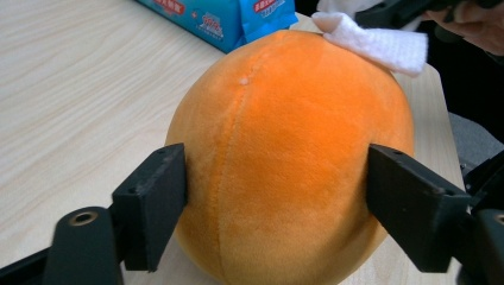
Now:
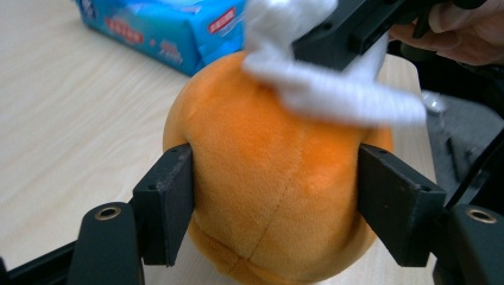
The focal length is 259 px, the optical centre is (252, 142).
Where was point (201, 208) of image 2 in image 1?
on the gripper
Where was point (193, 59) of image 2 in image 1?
[234, 36]
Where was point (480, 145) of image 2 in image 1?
[471, 162]
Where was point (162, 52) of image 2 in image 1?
[202, 26]
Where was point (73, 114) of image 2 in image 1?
[114, 74]
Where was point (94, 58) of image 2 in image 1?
[131, 24]
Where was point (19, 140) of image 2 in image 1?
[63, 93]
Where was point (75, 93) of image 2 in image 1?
[115, 55]
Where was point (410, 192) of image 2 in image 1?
on the gripper
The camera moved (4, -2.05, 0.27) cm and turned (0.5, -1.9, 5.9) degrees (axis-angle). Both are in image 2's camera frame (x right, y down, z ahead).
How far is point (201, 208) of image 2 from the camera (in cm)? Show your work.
Match in image 1: it moves with the camera, so can't triangulate
Depth by eye ~ 8.7 cm
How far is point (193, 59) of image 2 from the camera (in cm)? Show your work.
Match in image 1: (234, 36)
Lens distortion: small
Corrected for the turn = (234, 36) rotated by (-0.5, 1.9, -5.9) degrees = (232, 41)
Disparity in x = 232 - 193 = 39 px
Pixels from centre = 232 - 252 = -20 px
Depth = (focal length * move right - pixels from centre * move ahead) / disparity = (259 * 4 - (-20) * 0.27) / 39 = (1036 - (-5.4)) / 39 = 1041.4 / 39 = 26.7 cm
